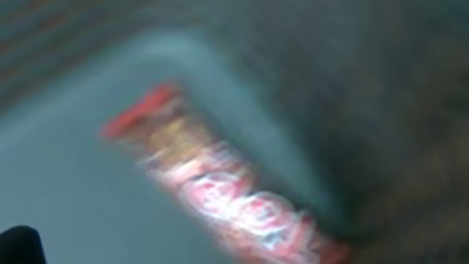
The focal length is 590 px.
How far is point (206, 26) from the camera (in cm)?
44.0
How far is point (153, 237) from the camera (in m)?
0.40
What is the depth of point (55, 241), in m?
0.39
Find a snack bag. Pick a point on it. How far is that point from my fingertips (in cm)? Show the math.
Where the fingertips would meet: at (319, 262), depth ≈ 9.5 cm
Snack bag: at (266, 232), depth ≈ 40.9 cm
Ahead = object depth - fingertip depth = 40.9 - 9.5 = 31.4 cm
Right of the fingertips ≈ -4.0 cm
Down from the fingertips ≈ 9.0 cm
Distance = √(ahead² + right² + down²) = √(31.4² + (-4.0)² + 9.0²) = 32.9 cm
